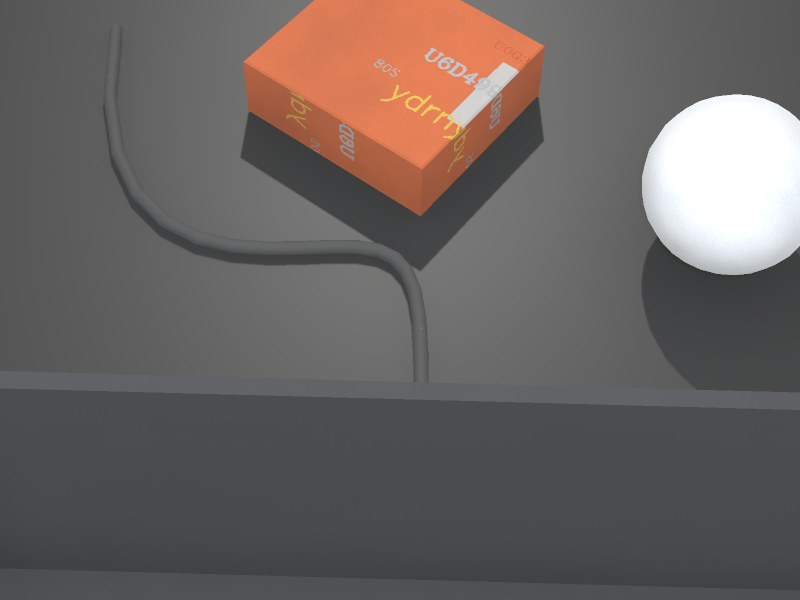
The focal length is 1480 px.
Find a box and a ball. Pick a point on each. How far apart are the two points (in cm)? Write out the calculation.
Box: at (395, 88), depth ~ 58.0 cm
Ball: at (726, 184), depth ~ 51.8 cm
Difference across the image ~ 12.3 cm
Depth difference = 58.0 - 51.8 = 6.2 cm
Total distance = sqrt(difference across the image**2 + depth difference**2) = sqrt(12.3**2 + 6.2**2) = 13.8 cm
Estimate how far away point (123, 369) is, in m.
0.541
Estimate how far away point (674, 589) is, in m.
0.491
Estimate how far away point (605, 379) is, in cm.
54.1
